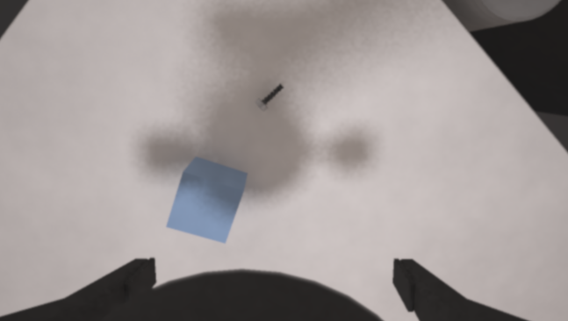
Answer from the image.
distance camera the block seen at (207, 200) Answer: 26.0cm
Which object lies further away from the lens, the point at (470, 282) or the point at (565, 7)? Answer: The point at (565, 7)
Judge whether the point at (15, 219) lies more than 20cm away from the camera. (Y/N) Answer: Y
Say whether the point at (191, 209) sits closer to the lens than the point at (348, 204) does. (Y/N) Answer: Y
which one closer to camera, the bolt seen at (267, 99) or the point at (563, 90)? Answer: The bolt seen at (267, 99)
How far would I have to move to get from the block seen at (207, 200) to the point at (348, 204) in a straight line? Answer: 13.2cm
